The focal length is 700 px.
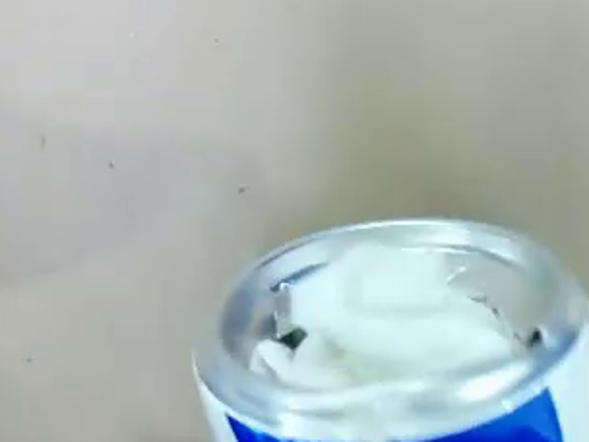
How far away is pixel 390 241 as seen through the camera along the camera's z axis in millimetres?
102

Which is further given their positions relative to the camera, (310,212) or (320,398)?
(310,212)

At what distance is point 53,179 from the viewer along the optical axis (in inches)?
5.61

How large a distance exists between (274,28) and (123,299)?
0.214 feet

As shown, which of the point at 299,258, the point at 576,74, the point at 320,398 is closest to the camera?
the point at 320,398

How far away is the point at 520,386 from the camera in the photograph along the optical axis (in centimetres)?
7.8

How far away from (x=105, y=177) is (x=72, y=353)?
0.137ft

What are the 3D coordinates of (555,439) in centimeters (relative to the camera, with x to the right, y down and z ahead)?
(3.2, 2.7, 7.9)

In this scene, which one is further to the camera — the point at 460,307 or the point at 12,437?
the point at 12,437

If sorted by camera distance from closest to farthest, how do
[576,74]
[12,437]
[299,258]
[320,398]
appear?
[320,398], [299,258], [576,74], [12,437]

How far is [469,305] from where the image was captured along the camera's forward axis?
0.090m

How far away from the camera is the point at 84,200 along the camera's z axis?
0.143 m

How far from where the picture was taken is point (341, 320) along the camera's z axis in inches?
3.66

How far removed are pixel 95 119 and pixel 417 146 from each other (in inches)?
2.59

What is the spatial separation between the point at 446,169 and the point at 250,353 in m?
0.066

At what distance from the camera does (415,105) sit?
0.449 feet

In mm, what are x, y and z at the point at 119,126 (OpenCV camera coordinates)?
(-36, -19, 139)

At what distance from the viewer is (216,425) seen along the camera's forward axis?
9.3 centimetres

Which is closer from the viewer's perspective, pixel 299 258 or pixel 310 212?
pixel 299 258

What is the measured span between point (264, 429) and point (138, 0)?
0.089 metres

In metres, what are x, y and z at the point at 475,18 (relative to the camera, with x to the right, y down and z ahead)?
(0.035, -0.041, 0.132)

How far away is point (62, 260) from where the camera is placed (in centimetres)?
14.7

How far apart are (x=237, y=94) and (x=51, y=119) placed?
0.129 ft
